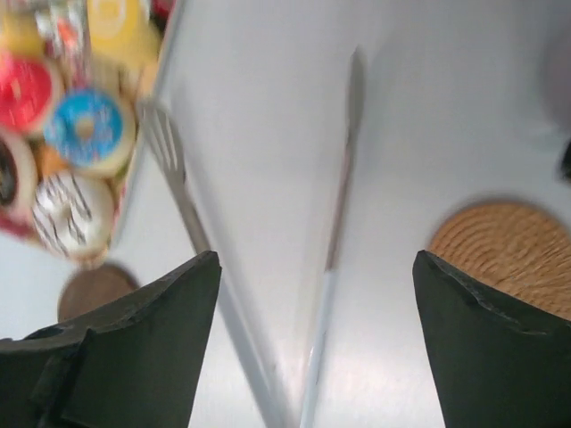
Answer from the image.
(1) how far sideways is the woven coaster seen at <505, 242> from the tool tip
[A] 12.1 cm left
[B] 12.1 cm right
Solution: [B]
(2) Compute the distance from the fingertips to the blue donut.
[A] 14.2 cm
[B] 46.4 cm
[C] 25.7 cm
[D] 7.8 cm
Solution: [C]
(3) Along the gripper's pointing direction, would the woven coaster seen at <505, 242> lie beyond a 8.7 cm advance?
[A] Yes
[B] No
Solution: [B]
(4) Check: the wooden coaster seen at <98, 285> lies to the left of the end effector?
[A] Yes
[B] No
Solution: [A]
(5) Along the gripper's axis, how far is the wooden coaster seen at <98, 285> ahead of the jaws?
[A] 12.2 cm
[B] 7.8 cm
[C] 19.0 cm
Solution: [B]
